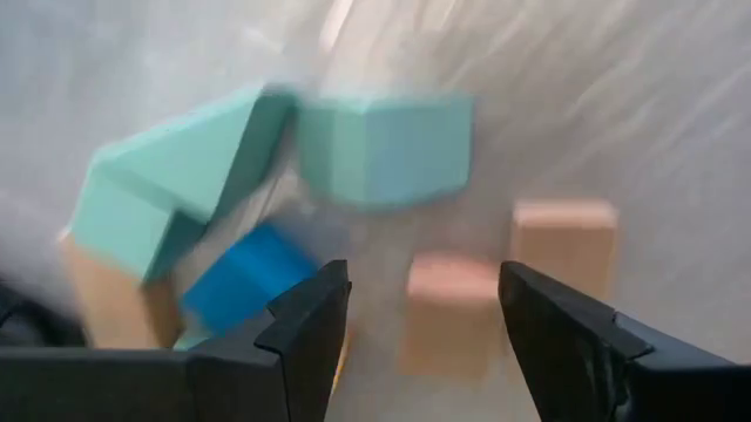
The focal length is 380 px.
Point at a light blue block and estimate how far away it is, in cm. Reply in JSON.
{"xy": [384, 145], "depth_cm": 10.7}
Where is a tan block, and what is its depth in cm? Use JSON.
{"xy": [565, 229], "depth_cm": 11.5}
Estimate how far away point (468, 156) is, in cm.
12.5
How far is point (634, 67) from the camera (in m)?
0.113
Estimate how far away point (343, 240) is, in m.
0.145
